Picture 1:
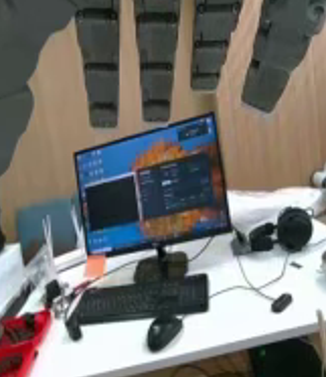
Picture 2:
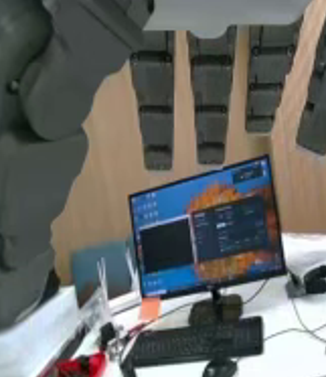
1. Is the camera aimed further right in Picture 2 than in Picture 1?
no
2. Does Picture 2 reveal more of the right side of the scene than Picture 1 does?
no
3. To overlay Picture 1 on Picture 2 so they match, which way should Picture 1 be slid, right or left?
right
